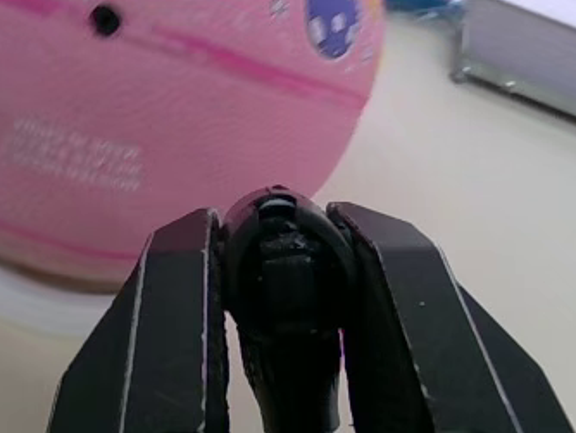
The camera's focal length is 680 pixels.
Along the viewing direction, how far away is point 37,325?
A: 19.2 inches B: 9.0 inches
B
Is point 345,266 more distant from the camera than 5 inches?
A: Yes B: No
B
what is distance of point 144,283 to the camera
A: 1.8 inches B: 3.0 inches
B
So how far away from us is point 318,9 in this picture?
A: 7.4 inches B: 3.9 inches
A
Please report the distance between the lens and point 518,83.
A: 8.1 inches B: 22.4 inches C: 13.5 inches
B
